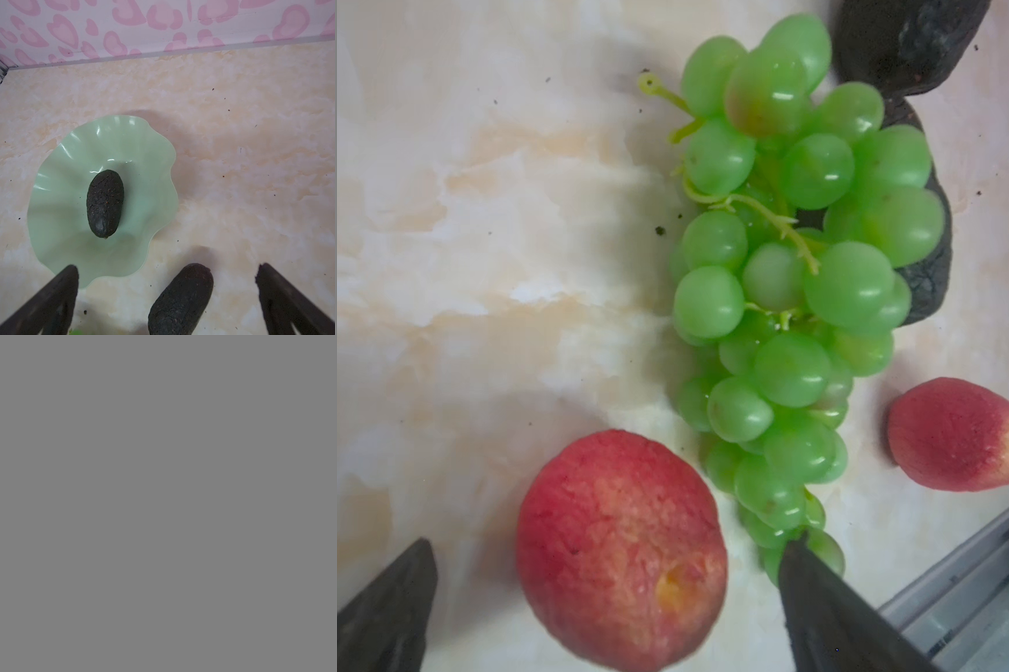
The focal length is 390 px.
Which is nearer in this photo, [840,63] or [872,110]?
[872,110]

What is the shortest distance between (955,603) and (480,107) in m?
0.36

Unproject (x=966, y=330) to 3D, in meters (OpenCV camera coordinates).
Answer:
(0.186, -0.003, 0.292)

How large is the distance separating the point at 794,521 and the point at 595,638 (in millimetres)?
88

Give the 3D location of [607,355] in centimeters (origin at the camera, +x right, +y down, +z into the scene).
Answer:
(-2.3, 0.6, 13.2)

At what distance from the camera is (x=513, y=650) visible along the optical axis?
112 mm

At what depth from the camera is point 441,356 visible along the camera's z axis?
100 mm

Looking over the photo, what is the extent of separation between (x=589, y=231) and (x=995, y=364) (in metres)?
0.32

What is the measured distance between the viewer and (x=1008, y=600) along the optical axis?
326mm

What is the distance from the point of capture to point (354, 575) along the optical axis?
0.285 feet

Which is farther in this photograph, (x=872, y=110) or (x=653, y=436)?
(x=653, y=436)

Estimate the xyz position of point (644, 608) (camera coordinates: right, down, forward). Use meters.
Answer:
(-0.007, 0.055, 0.084)

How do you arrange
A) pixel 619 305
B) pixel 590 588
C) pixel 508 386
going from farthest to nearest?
pixel 619 305 → pixel 508 386 → pixel 590 588

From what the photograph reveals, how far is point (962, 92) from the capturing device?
290 millimetres

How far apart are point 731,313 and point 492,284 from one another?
2.71 inches

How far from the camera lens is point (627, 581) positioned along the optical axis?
84mm

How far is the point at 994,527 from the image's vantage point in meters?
0.32

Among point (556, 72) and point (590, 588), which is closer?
point (590, 588)

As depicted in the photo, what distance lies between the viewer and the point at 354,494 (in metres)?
0.09

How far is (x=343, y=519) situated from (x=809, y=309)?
0.430 ft

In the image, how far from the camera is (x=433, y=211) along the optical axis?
99 mm

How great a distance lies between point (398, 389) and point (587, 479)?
0.06 metres

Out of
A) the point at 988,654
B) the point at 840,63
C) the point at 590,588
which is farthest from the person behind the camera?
the point at 988,654
